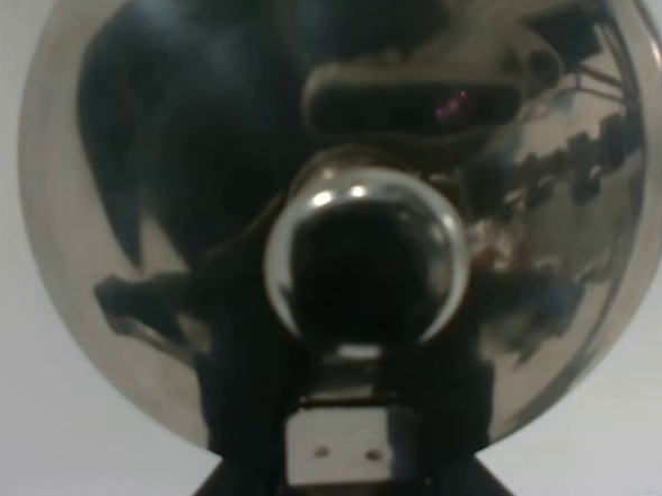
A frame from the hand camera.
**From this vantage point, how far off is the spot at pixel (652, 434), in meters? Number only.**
0.231

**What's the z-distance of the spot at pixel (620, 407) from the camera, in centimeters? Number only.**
23.2

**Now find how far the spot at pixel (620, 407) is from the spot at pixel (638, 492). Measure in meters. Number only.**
0.040

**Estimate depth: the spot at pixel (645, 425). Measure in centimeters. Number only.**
23.0

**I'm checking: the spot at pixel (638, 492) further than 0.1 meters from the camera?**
Yes.

